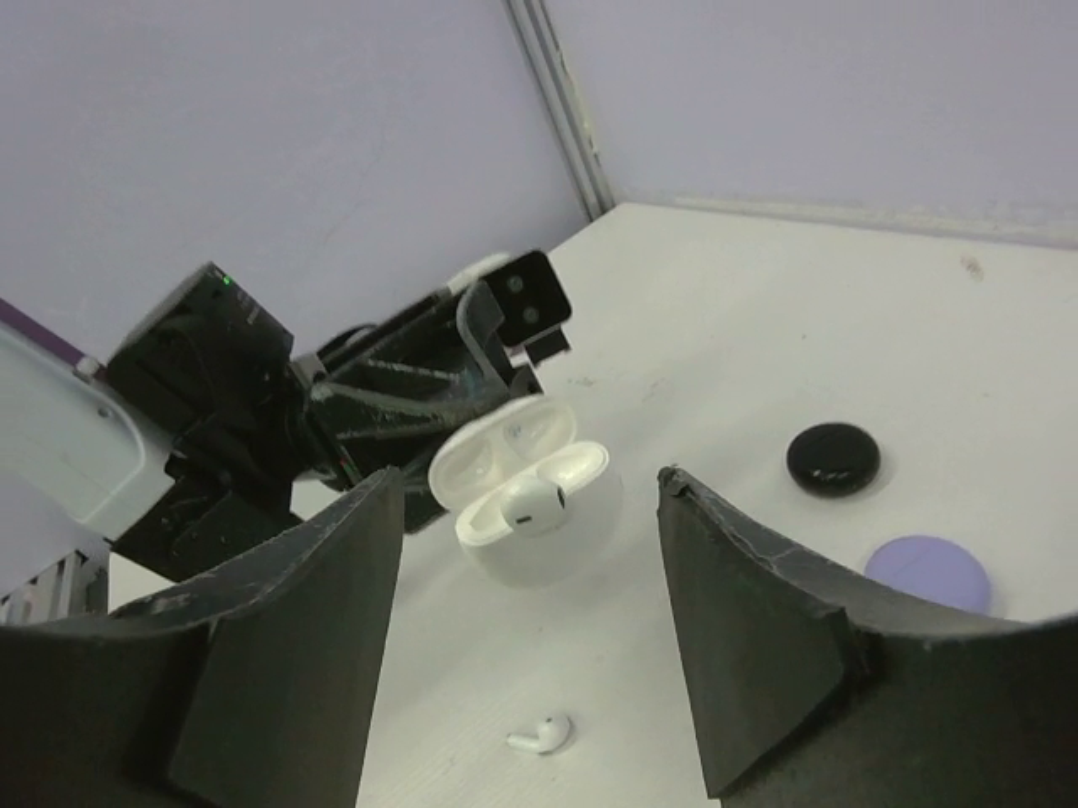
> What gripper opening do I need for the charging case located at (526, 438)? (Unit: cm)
4.5 cm
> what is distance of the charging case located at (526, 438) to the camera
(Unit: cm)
18.5 cm
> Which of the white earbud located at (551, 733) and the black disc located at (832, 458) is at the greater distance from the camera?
the black disc
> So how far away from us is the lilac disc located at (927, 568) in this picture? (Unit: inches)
11.3 in
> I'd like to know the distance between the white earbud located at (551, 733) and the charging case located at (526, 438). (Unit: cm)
19.0 cm
